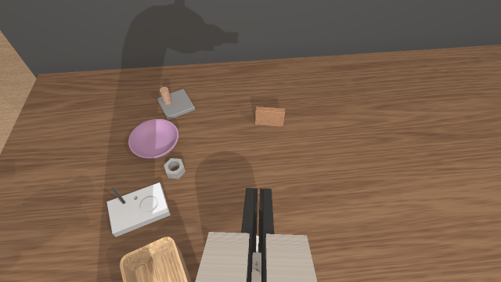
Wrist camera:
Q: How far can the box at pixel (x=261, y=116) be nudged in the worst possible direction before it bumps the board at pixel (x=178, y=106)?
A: 5.2in.
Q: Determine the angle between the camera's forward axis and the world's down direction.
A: 37 deg.
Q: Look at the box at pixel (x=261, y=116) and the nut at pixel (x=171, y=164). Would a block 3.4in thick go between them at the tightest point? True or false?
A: True.
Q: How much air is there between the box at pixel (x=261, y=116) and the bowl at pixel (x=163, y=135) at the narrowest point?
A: 6.0in.
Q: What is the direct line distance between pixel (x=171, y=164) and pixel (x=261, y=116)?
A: 7.7in.
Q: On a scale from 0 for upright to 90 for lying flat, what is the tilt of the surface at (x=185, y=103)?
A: 90 deg.
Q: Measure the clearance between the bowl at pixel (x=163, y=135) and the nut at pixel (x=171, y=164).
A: 0.5in.
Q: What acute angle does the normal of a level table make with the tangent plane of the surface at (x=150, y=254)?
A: 0 deg.
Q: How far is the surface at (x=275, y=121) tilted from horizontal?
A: 90 deg.
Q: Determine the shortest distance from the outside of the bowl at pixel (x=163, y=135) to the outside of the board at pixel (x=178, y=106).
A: 0.8in.
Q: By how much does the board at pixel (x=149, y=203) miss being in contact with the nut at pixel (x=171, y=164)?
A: 0.7in.
